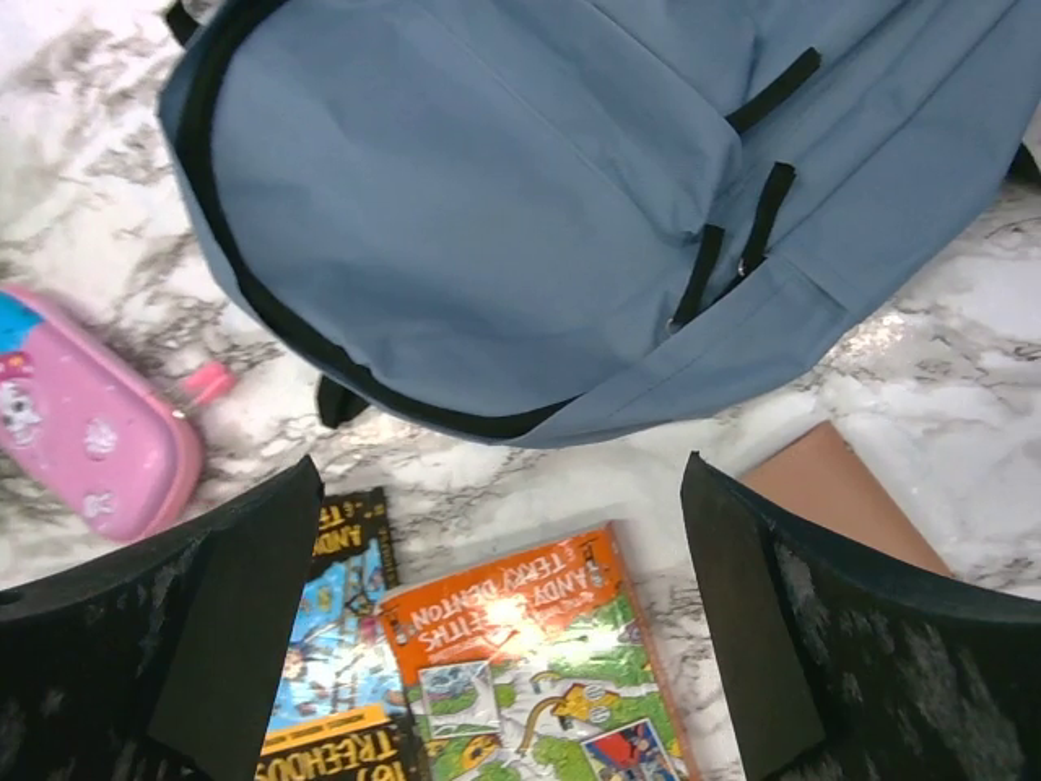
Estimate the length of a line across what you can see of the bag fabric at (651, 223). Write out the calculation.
Real span ≈ 35.7 cm
Endpoints: (194, 223), (966, 223)
Span in the image = 966 - 194 = 772 px
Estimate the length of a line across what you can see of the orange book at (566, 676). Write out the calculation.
Real span ≈ 13.3 cm
Endpoints: (419, 725), (652, 649)
Span in the image = √((652 - 419)² + (725 - 649)²) = 245 px
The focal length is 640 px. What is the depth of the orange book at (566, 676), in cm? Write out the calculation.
Distance = focal length × real span / span in the image = 640 × 13.3 / 245 = 34.7 cm
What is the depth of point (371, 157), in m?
0.342
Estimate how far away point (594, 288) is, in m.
0.329
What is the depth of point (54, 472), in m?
0.413
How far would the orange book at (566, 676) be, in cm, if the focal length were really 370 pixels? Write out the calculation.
Distance = focal length × real span / span in the image = 370 × 13.3 / 245 = 20.1 cm
